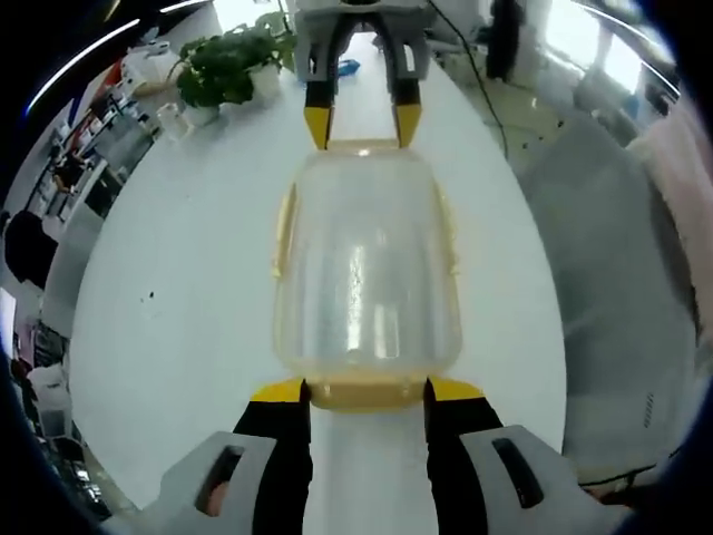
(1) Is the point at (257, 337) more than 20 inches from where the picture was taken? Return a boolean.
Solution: False
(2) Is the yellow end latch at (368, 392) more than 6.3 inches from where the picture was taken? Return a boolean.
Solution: False
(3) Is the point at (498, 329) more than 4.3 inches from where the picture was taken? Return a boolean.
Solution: True
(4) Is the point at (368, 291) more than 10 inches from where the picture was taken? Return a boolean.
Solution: False
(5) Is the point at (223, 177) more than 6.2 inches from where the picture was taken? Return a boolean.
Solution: True
